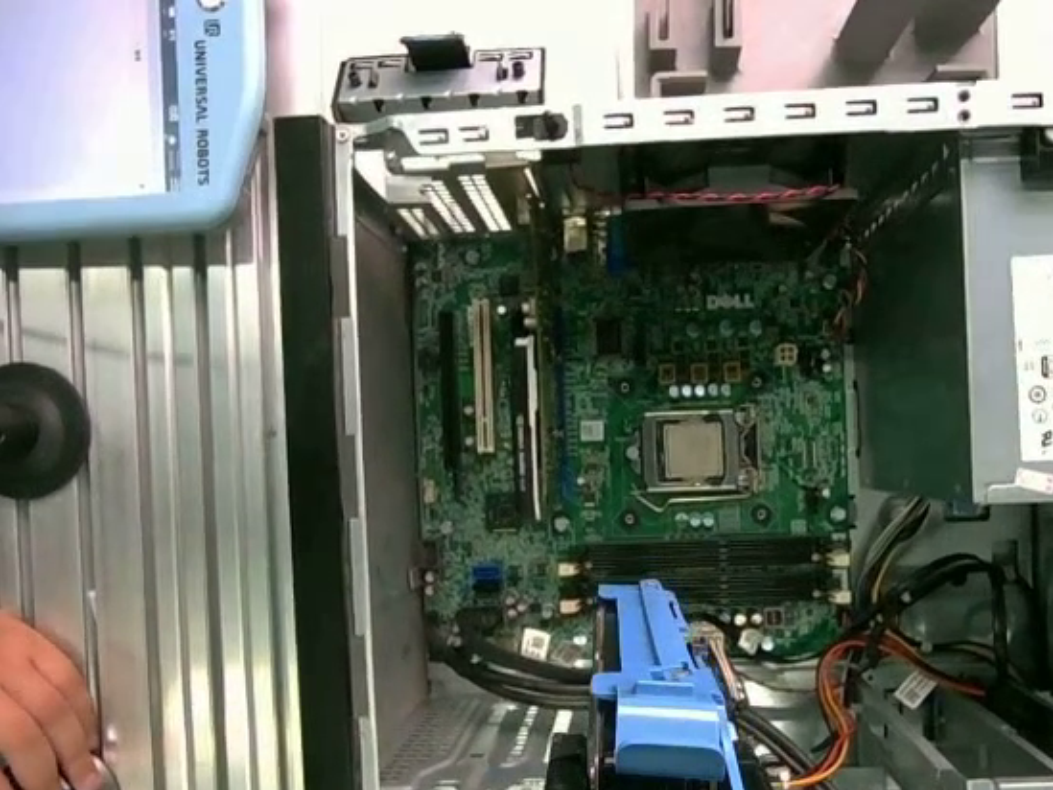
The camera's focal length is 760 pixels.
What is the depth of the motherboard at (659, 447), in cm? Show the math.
Real size ≈ 24.2 cm
Edges: (420, 451), (846, 444)
Size in the image = √((846 - 420)² + (451 - 444)²) = 426 px
Depth = focal length × real size / size in the image = 760 × 24.2 / 426 = 43.2 cm
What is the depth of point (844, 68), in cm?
43.4
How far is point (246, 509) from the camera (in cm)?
45.9
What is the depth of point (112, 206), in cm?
42.3
